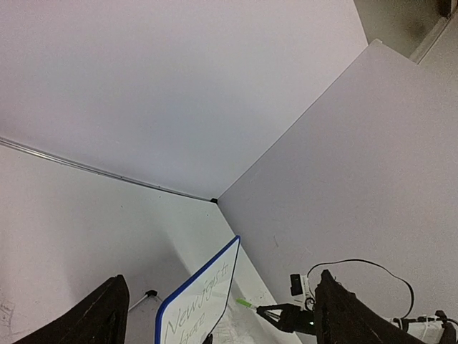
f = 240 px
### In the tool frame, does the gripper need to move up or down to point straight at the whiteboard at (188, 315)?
Down

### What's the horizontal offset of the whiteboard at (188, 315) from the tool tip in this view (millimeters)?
Left 49 mm

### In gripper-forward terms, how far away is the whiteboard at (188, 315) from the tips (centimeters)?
11.8 cm

